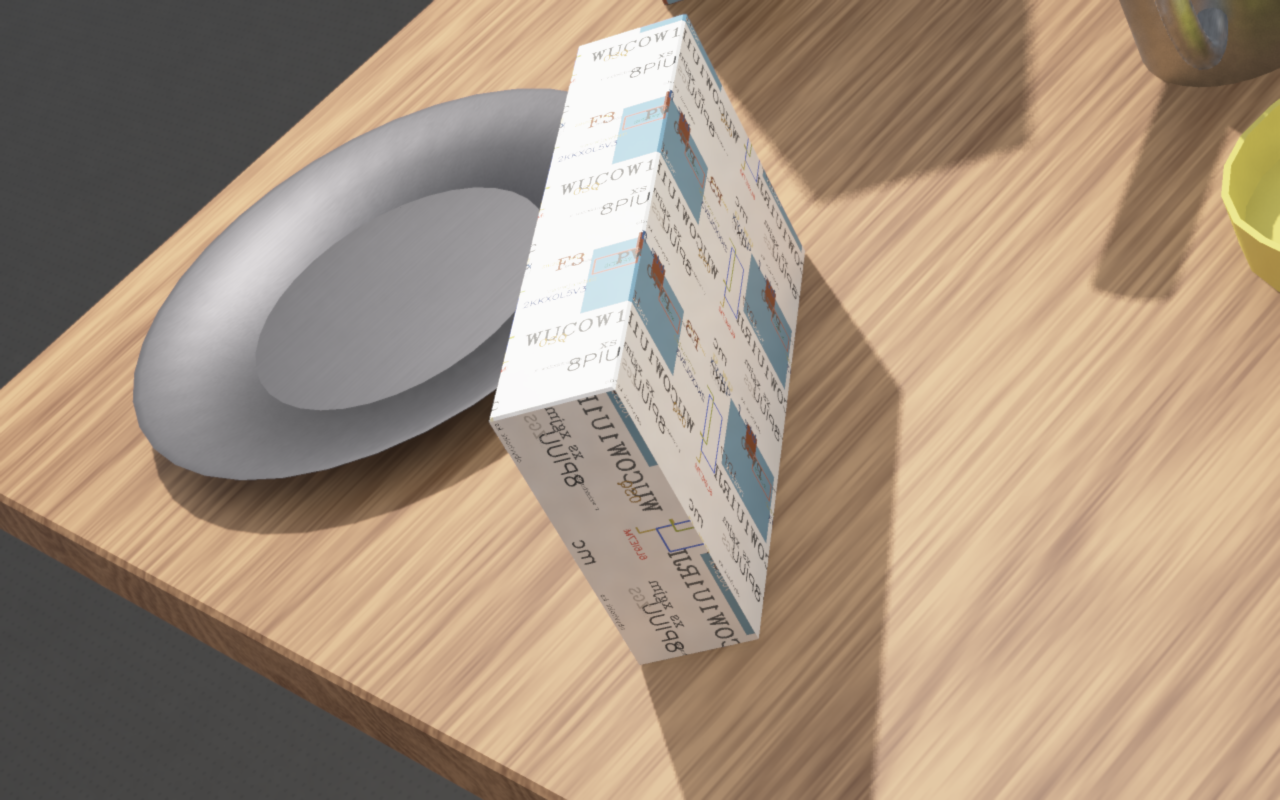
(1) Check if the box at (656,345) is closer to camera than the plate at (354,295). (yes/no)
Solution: yes
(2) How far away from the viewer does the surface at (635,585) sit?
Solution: 749 millimeters
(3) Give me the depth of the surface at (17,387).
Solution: 1039 millimeters
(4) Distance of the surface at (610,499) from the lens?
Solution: 728 millimeters
